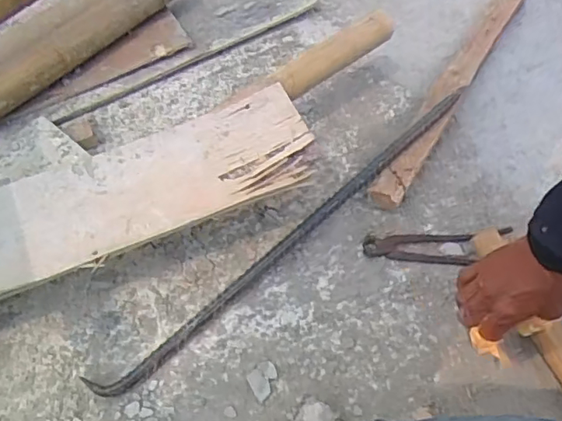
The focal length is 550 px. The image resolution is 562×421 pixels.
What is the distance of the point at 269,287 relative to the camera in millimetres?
760

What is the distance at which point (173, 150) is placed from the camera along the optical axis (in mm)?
716

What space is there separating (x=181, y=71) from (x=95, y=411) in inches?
23.75

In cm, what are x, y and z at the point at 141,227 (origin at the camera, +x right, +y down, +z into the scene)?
(-16.7, 2.0, 64.8)

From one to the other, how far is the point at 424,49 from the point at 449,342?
1.908 feet

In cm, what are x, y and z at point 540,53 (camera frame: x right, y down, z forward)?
(47.3, -28.6, 103.8)

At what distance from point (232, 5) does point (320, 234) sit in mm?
523

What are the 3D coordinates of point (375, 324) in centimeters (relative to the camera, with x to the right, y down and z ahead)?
(12.4, 15.0, 72.6)

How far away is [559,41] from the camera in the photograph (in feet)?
3.483

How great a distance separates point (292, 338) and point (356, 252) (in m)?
0.163

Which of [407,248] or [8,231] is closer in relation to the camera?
[8,231]

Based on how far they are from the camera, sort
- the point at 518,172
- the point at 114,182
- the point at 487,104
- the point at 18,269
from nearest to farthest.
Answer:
the point at 18,269 < the point at 114,182 < the point at 518,172 < the point at 487,104

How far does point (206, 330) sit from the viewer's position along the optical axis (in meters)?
0.718

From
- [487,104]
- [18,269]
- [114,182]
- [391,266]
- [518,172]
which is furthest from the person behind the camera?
[487,104]

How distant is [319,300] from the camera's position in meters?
0.747

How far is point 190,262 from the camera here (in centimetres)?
77.6

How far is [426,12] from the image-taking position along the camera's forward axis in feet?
3.647

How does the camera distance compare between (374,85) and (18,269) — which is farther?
(374,85)

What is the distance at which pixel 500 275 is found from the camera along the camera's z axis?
61.7 cm

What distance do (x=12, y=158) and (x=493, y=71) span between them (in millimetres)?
828

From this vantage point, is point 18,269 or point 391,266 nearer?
point 18,269

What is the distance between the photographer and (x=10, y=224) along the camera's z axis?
658 millimetres

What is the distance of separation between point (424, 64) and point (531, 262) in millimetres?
541
